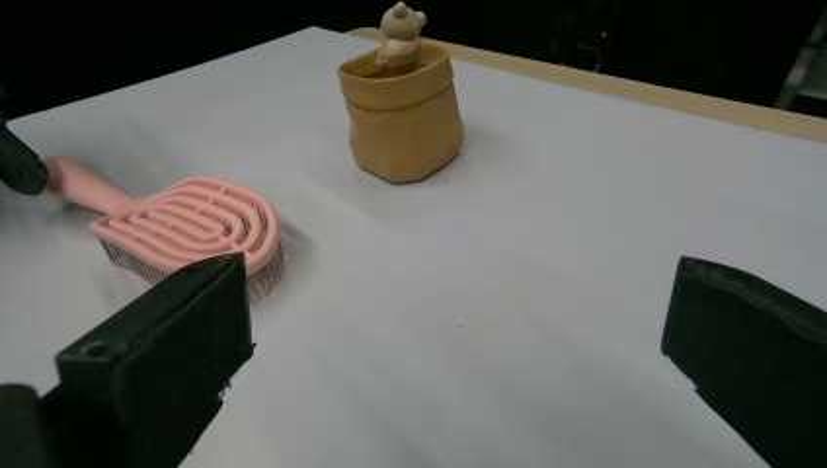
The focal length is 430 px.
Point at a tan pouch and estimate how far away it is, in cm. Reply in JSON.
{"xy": [400, 100], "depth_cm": 26.4}
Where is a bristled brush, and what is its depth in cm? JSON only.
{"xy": [207, 219], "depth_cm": 23.9}
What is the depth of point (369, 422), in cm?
17.5
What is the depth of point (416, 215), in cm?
27.6
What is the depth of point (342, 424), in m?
0.18
